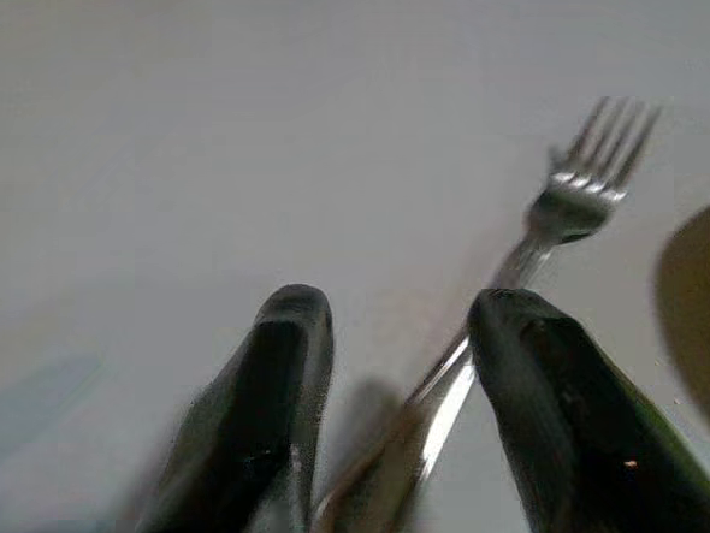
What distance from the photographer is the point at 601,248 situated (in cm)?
16.2

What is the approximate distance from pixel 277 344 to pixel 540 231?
0.123 metres

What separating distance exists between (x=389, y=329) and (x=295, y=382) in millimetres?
79

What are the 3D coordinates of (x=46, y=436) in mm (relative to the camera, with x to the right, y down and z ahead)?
(-82, 45, 131)

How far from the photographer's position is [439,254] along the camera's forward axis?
0.541 feet

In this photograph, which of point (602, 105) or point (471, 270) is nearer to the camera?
point (471, 270)

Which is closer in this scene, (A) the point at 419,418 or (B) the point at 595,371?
(B) the point at 595,371

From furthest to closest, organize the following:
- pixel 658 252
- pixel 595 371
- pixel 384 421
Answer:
pixel 658 252, pixel 384 421, pixel 595 371

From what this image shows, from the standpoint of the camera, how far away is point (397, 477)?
0.121m

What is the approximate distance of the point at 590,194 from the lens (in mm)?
176

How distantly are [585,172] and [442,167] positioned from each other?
0.054m

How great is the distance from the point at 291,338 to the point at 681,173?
17.4cm

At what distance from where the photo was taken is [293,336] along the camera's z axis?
78 millimetres

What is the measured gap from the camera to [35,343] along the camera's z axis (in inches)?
5.91

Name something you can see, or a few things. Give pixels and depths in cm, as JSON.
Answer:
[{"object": "tines", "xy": [601, 163], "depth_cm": 18.6}]

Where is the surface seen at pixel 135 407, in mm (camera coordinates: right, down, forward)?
(-60, 38, 135)

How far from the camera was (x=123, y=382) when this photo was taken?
140mm

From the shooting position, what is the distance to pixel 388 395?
0.132m
